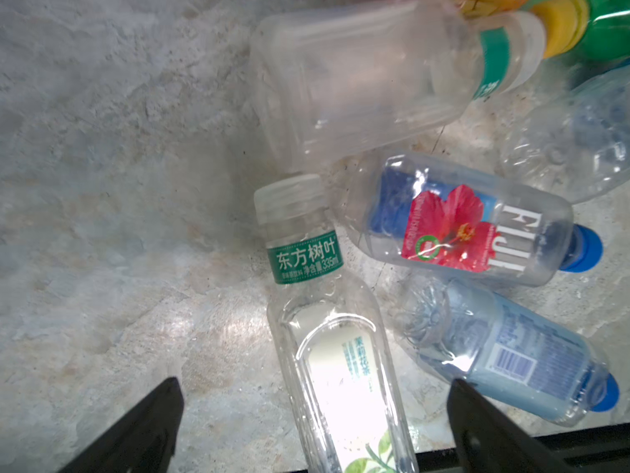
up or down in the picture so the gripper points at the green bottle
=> up
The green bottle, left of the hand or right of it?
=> right
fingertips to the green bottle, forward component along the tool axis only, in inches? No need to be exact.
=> 5
